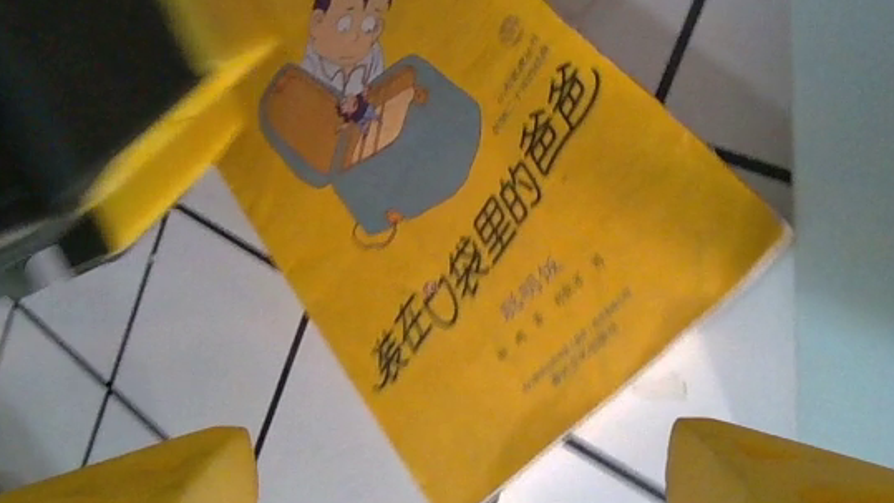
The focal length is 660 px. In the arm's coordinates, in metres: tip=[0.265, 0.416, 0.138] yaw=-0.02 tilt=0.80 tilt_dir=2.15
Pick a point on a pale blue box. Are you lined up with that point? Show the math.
Pale blue box: at (891, 143)
Where the gripper would land if lowered vertically: (656, 386)
Error right in the picture ≈ 0.064 m
Error up in the picture ≈ 0.059 m
Picture right, in the arm's axes = (cos(yaw), sin(yaw)) = (cos(-0.02), sin(-0.02)) = (1.000, -0.020)
Picture up, in the arm's axes = (-sin(yaw), cos(yaw)) = (0.020, 1.000)
Move = error right × picture right + error up × picture up = 0.064 × (1.000, -0.020) + 0.059 × (0.020, 1.000) = (0.065, 0.058) m
Target = tip + move = (0.265, 0.416) + (0.065, 0.058) = (0.330, 0.474) m
Distance to move = √(0.065² + 0.058²) = 0.087 m
Lined up (within 0.02 m)? 0.087 ≥ 0.02, so no
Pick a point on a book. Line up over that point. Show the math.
Book: at (493, 193)
Where the gripper would land if lowered vertically: (656, 386)
Error right in the picture ≈ -0.042 m
Error up in the picture ≈ 0.060 m
Picture right, in the arm's axes = (cos(yaw), sin(yaw)) = (cos(-0.02), sin(-0.02)) = (1.000, -0.020)
Picture up, in the arm's axes = (-sin(yaw), cos(yaw)) = (0.020, 1.000)
Move = error right × picture right + error up × picture up = -0.042 × (1.000, -0.020) + 0.060 × (0.020, 1.000) = (-0.041, 0.061) m
Target = tip + move = (0.265, 0.416) + (-0.041, 0.061) = (0.224, 0.477) m
Distance to move = √((-0.041)² + 0.061²) = 0.073 m
Lined up to begin with (within 0.02 m)? 0.073 ≥ 0.02, so no
